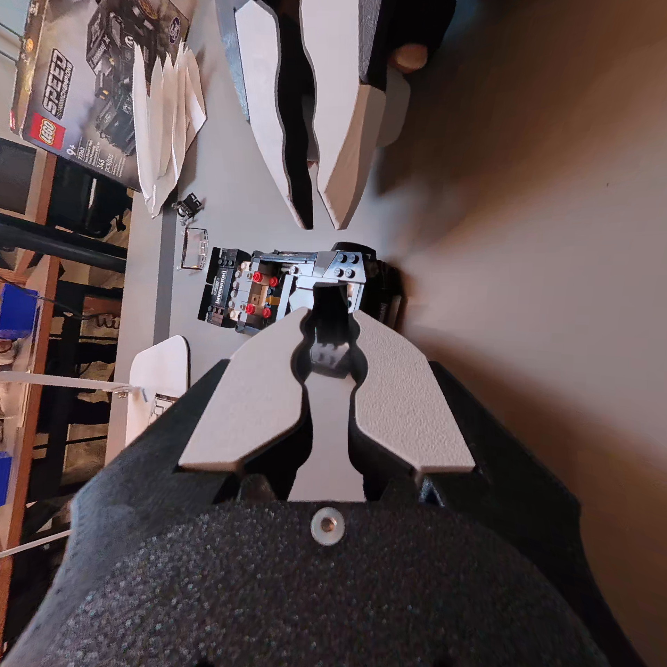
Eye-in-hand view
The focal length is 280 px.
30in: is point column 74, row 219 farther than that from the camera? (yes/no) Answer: Yes.
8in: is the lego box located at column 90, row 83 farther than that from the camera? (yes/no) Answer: Yes.
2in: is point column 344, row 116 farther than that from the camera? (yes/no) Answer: Yes.
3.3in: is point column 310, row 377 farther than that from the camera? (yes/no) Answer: Yes.
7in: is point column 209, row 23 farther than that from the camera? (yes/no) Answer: Yes.
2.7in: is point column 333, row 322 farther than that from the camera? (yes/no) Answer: Yes.
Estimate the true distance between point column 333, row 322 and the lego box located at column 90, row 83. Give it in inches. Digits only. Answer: 20.7
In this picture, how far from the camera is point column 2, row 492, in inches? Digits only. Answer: 45.4
